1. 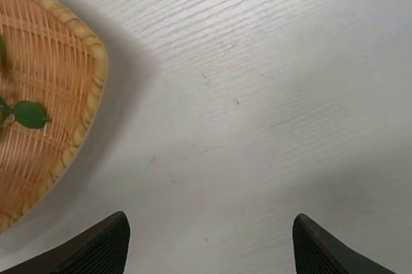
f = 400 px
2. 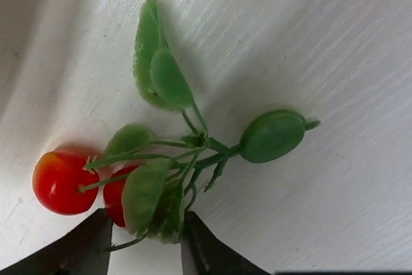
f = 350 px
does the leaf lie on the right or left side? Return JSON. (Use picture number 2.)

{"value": "left"}

